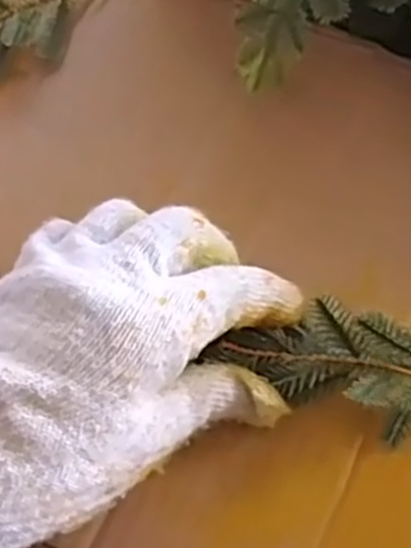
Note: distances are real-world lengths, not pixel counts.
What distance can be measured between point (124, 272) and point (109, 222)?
33 mm

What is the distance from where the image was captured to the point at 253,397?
28.3 centimetres

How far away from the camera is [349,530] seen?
28.6 cm

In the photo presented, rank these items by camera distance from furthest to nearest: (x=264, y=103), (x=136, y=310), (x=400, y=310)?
(x=264, y=103)
(x=400, y=310)
(x=136, y=310)

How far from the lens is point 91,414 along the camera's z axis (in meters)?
0.238

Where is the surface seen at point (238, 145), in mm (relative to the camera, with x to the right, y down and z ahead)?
(14, -55, 351)

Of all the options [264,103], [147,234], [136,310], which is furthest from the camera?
[264,103]

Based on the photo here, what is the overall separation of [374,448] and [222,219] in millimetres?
111

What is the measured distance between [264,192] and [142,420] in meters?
0.128

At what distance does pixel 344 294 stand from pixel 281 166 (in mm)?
64

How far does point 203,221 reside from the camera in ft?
0.934

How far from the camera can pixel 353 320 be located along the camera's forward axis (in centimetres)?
28.5

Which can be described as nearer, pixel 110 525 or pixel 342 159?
pixel 110 525

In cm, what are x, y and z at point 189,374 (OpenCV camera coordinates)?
(-0.6, 3.6, 27.9)

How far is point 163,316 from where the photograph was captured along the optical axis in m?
0.251

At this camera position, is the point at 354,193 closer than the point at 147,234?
No

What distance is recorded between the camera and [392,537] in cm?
28.5

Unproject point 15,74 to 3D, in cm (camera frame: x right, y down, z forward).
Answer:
(-8.7, -9.1, 36.9)

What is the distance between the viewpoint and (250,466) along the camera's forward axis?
0.963 feet

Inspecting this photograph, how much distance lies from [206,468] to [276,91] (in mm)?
170

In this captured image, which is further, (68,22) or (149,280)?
(68,22)

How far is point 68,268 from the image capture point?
0.263 meters

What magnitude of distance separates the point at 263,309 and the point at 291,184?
0.261ft
